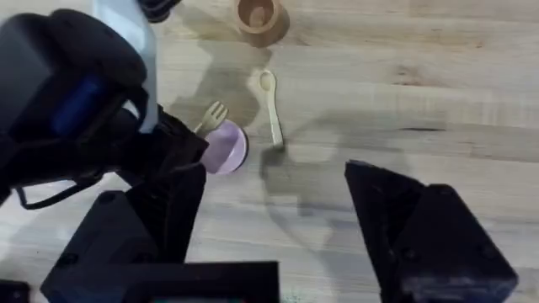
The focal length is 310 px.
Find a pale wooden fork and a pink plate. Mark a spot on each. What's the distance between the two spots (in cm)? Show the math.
Pale wooden fork: at (216, 114), depth ≈ 42.9 cm
Pink plate: at (225, 154), depth ≈ 43.4 cm
Offset in the image plane ≈ 5.8 cm
Depth offset = 43.4 - 42.9 = 0.5 cm
Distance = √(offset in the image plane² + depth offset²) = √(5.8² + 0.5²) = 5.8 cm
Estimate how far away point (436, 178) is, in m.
0.418
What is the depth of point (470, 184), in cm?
41.4
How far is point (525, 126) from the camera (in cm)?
40.6
